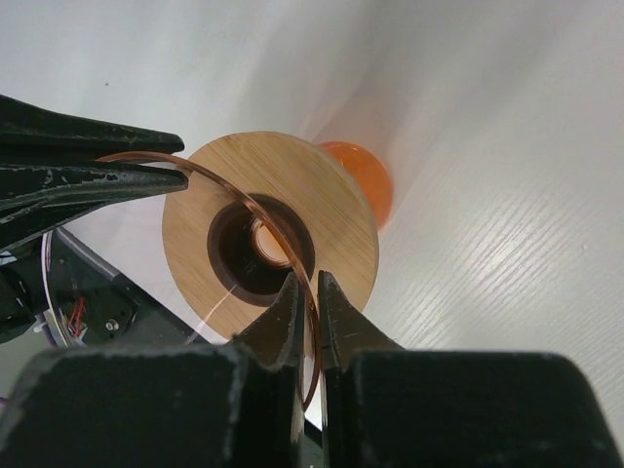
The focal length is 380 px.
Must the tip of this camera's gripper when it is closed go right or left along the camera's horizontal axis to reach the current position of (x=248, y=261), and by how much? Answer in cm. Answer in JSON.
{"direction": "left", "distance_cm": 3.4}

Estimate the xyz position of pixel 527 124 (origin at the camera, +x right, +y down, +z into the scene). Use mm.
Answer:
(153, -76, 267)

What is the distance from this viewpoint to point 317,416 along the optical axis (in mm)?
389

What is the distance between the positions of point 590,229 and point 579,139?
0.210 feet

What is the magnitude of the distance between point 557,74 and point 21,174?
0.986ft

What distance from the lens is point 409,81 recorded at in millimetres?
286

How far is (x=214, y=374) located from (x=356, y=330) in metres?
0.059

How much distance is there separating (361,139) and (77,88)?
30.0 centimetres

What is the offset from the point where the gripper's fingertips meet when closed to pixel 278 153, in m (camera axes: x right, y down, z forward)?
(-0.015, -0.054, 0.034)

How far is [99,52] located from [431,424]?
0.447 m

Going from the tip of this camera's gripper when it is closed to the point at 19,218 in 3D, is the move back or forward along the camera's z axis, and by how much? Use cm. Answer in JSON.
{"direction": "back", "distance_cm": 2.0}

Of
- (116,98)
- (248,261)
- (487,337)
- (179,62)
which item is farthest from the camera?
(116,98)

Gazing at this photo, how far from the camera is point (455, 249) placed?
30.4 cm

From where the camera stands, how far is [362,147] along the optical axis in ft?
1.015

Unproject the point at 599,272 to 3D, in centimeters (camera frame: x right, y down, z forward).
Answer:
(20.9, 3.0, 27.3)

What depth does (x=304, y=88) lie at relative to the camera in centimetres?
31.4

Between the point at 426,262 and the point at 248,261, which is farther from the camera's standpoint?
the point at 426,262

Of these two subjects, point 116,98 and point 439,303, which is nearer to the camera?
point 439,303

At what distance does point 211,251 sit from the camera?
20.8cm

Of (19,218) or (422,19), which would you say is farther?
(422,19)

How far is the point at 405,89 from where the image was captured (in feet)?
0.947

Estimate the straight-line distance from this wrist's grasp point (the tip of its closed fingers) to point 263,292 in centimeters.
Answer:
6.3

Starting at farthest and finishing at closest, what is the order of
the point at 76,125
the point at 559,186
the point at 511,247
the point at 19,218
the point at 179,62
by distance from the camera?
the point at 179,62
the point at 511,247
the point at 559,186
the point at 19,218
the point at 76,125

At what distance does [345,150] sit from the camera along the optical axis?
303mm

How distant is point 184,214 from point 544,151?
0.805ft

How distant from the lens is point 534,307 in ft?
0.964

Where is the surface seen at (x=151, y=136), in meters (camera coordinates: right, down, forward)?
(-0.050, -0.030, 0.120)
